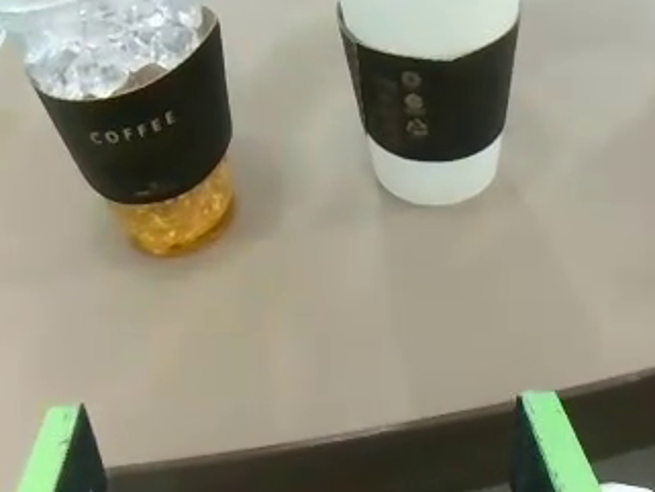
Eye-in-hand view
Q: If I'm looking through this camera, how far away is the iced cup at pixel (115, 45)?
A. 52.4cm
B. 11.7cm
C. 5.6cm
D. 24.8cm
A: D. 24.8cm
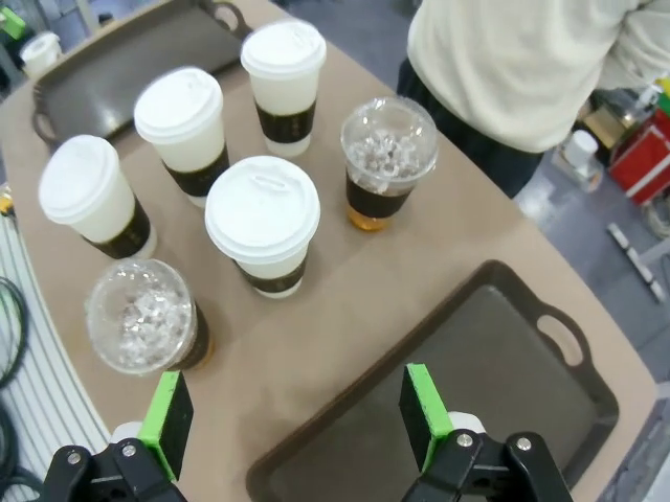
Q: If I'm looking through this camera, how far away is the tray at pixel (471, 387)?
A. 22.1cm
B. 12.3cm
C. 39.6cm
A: C. 39.6cm
